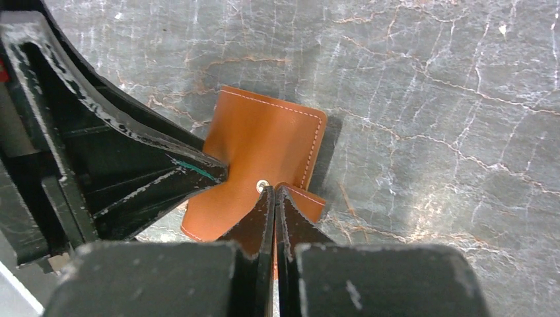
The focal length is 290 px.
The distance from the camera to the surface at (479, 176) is 14.4 cm.
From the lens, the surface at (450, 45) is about 14.8 cm away.
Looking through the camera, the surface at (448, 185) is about 14.9 cm away.
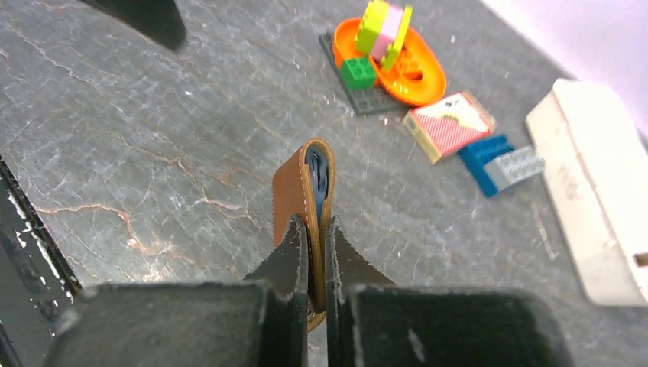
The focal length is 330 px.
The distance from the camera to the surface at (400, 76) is 38.9 cm.
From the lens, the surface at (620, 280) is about 31.8 cm away.
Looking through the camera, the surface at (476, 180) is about 38.3 cm away.
